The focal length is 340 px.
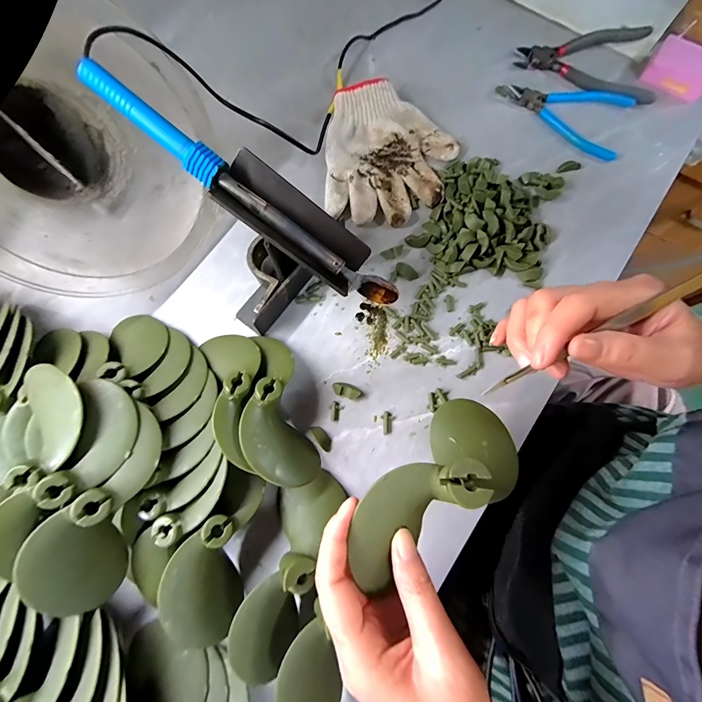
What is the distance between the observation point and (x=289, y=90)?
446 mm

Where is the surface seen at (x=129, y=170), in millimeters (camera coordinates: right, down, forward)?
(-235, -192, 357)

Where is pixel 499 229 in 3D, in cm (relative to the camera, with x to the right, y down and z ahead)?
(16.2, -13.2, 36.7)

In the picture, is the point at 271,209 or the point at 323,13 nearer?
the point at 271,209

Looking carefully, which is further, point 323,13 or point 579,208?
point 323,13

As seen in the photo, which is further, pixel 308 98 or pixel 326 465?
pixel 308 98

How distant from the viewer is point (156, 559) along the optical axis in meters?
0.281

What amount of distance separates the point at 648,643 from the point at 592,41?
0.647 metres

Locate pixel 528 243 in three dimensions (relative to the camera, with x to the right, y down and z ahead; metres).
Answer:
(0.193, -0.117, 0.366)

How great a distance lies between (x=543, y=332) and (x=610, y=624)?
0.588 ft

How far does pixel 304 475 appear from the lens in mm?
304

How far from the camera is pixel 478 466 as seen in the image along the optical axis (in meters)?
0.204

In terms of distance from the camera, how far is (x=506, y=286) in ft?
1.195

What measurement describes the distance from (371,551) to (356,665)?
5.2cm

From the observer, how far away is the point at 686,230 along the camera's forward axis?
2.281 feet

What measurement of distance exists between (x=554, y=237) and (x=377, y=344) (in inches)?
9.27

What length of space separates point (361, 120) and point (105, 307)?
365 millimetres

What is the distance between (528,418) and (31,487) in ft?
1.320

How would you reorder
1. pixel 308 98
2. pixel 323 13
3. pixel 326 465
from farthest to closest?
1. pixel 323 13
2. pixel 308 98
3. pixel 326 465

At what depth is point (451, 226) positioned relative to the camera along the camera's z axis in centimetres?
37.2

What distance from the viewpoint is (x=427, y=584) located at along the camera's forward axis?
193mm

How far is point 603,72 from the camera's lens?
0.436 m

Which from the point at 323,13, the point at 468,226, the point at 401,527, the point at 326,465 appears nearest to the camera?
the point at 401,527
